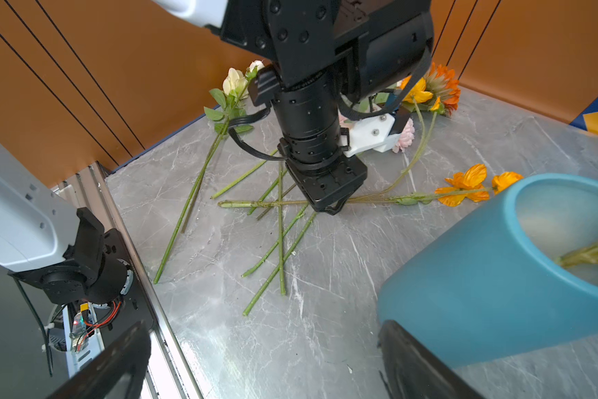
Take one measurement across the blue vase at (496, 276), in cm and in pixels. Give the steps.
Real size ≈ 9.7 cm
Edge pixels: (480, 206), (514, 354)
Size in pixels = √((514 - 480)² + (354 - 206)²) = 152 px
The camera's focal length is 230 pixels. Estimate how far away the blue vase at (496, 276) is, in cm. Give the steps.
Depth = focal length × real size / size in pixels = 230 × 9.7 / 152 = 14.7 cm
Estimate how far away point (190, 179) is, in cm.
47.4
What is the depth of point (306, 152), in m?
0.225
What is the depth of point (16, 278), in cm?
24.3
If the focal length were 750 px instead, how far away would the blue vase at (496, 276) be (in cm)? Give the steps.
Depth = focal length × real size / size in pixels = 750 × 9.7 / 152 = 47.9 cm
